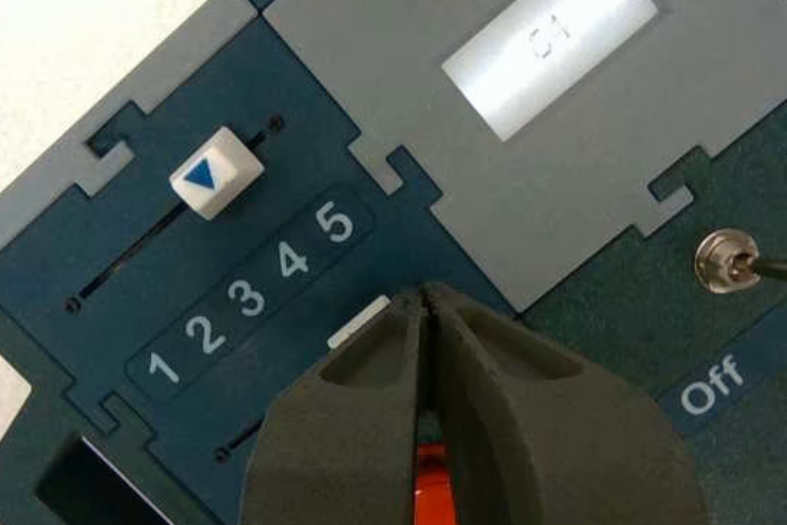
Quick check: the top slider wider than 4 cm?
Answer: no
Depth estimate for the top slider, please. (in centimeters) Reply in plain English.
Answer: It's roughly 14.1 cm from the lens.
